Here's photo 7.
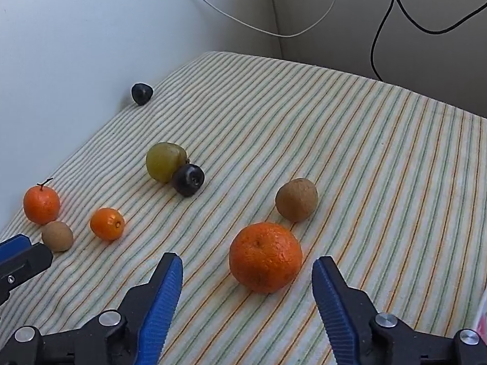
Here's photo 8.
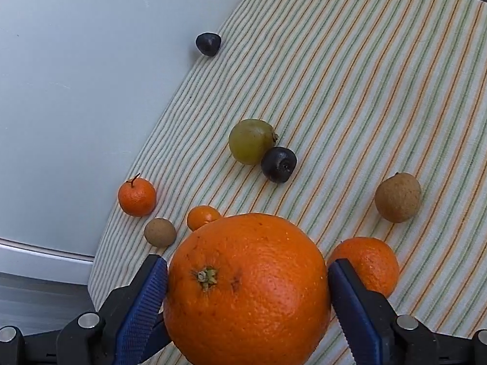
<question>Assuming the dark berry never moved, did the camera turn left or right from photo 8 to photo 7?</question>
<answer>right</answer>
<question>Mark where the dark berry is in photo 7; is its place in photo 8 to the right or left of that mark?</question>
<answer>right</answer>
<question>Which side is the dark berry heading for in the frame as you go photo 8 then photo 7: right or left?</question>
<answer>left</answer>
